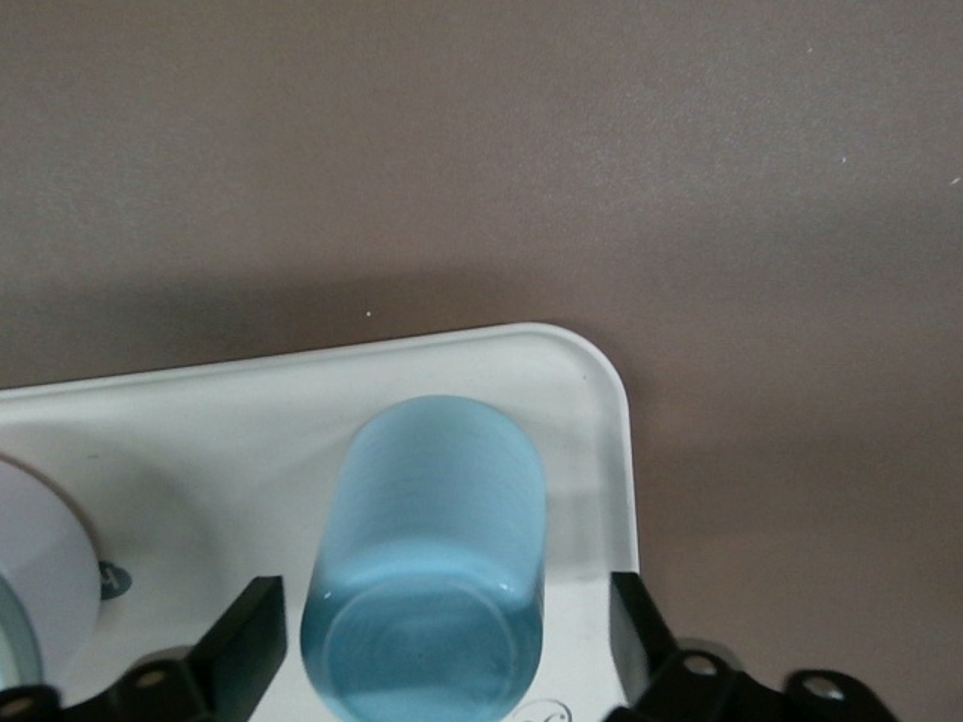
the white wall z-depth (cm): white wall not found
